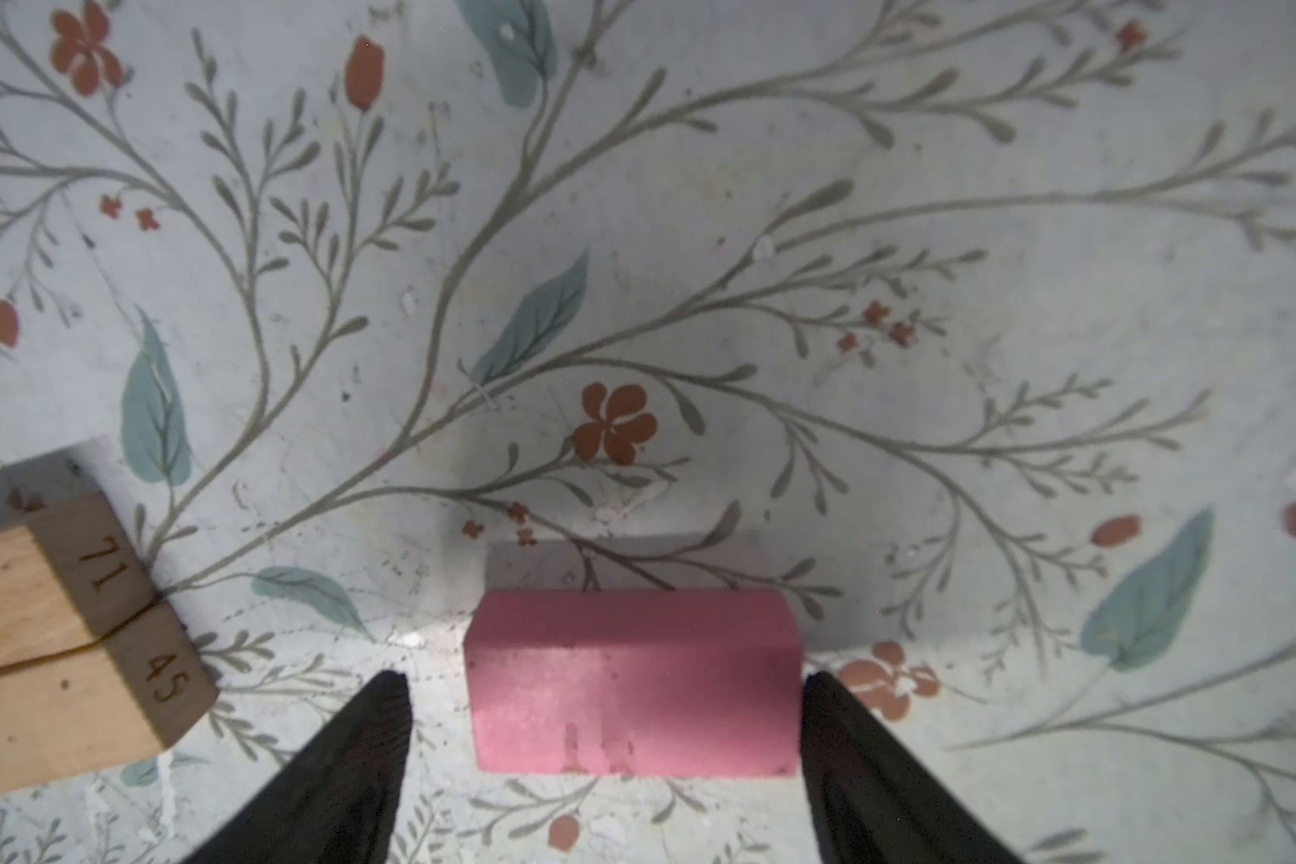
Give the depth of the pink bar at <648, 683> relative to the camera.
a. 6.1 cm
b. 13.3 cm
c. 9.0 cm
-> c.
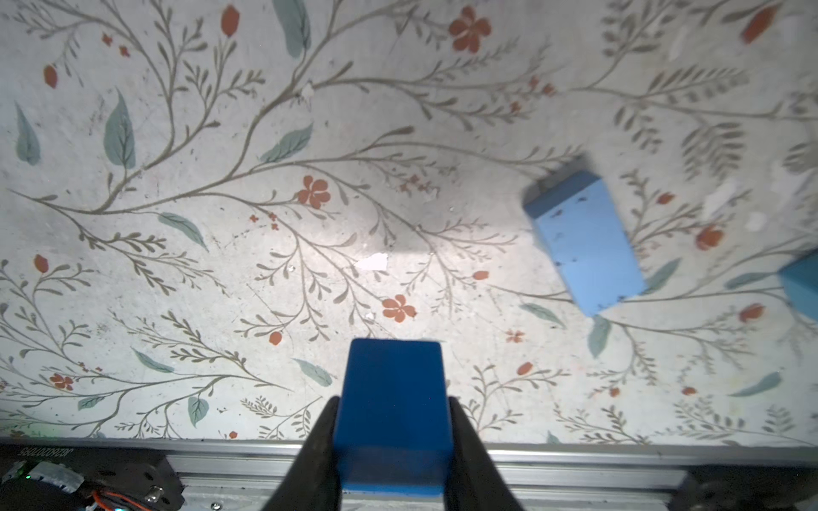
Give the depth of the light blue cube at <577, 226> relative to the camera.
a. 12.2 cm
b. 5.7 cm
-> a.
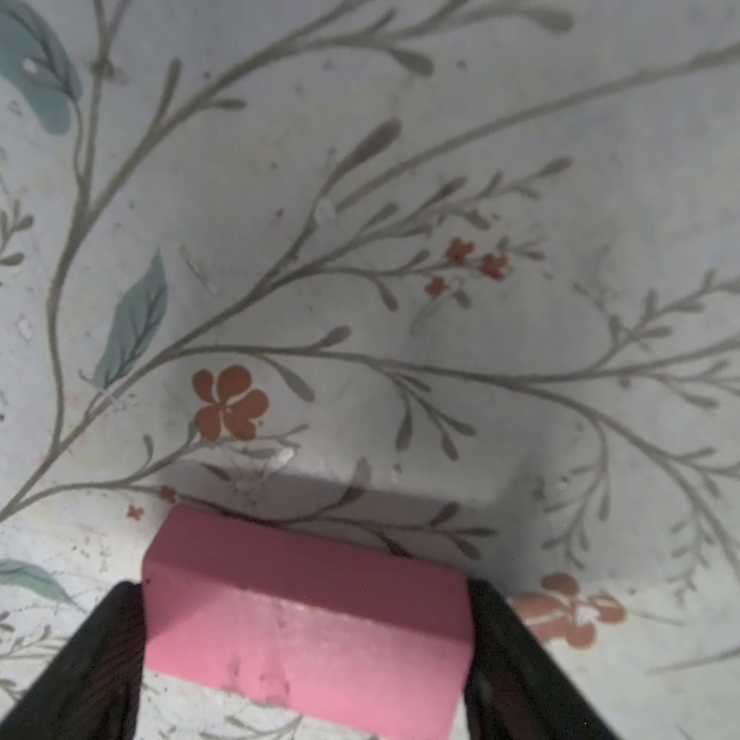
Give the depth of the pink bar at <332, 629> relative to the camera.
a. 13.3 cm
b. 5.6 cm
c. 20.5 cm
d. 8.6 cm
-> d.
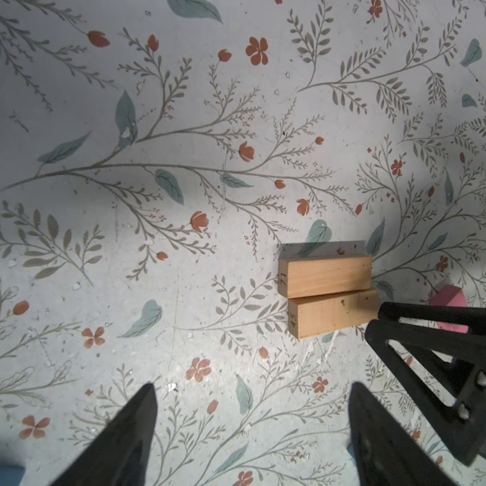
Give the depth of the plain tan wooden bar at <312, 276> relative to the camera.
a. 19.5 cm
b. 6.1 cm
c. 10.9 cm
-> a.
